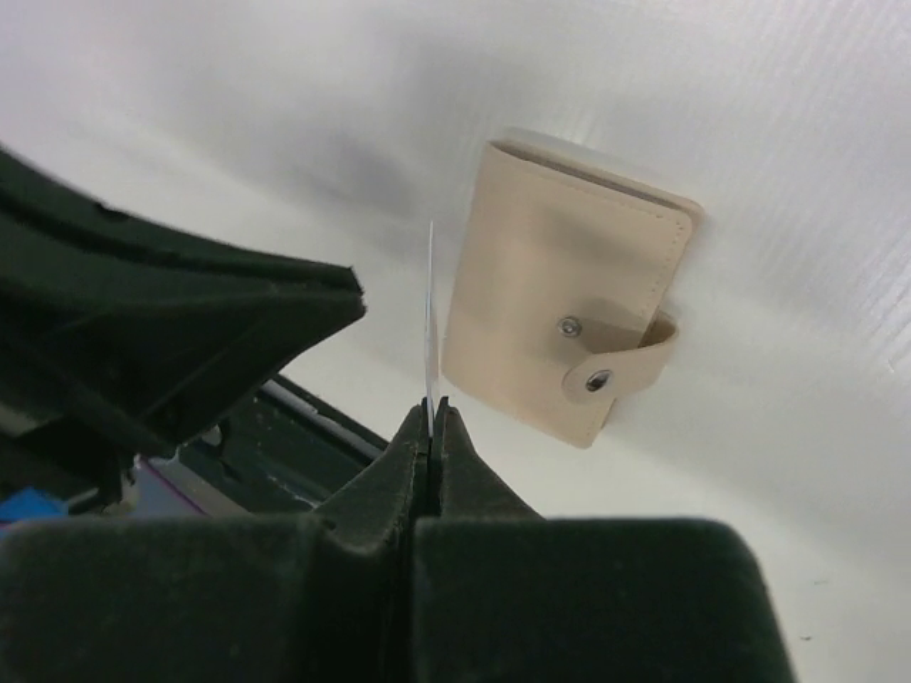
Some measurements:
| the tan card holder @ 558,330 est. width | 8.3 cm. |
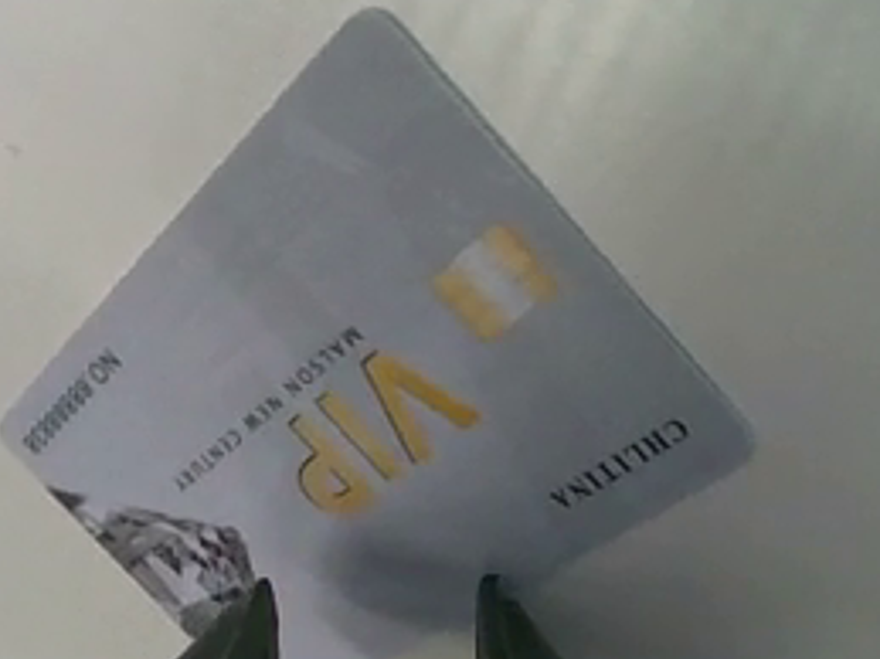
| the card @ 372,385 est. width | 5.4 cm. |
